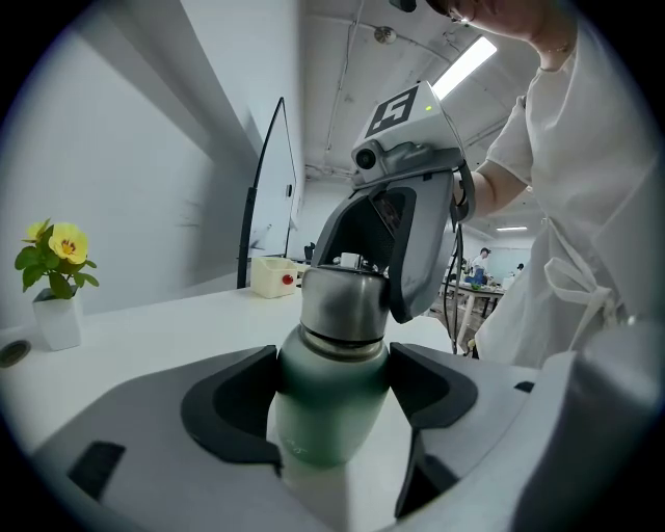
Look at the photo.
Operator: At which pixel can you see a green metal bottle, and how far away, in m? Write "can't see it" for anything that's not in the picture.
Robot: (326, 400), 0.073 metres
Operator: Could you estimate how far the spot at (333, 288) is from the camera?
Robot: 0.077 metres
Operator: Measure how far the spot at (417, 302) and the spot at (269, 312) are from each other.
Robot: 0.338 metres
